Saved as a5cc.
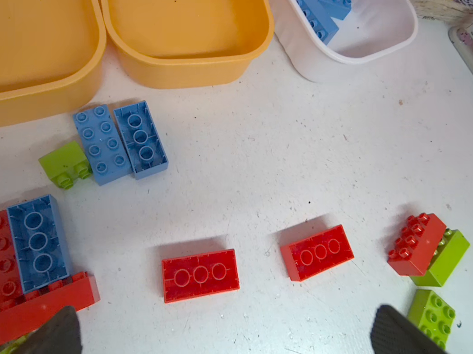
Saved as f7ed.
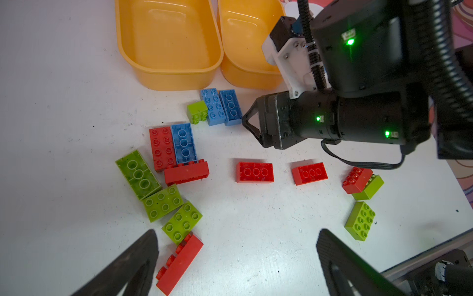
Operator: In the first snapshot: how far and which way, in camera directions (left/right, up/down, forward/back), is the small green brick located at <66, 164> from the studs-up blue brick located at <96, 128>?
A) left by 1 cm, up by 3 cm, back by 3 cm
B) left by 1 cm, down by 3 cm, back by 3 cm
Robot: B
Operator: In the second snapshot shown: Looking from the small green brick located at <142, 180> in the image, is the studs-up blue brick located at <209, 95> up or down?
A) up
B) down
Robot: A
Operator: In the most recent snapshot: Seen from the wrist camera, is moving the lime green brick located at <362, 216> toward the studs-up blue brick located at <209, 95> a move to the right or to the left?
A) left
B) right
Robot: A
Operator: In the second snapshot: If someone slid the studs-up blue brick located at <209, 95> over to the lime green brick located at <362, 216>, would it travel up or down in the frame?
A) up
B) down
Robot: B
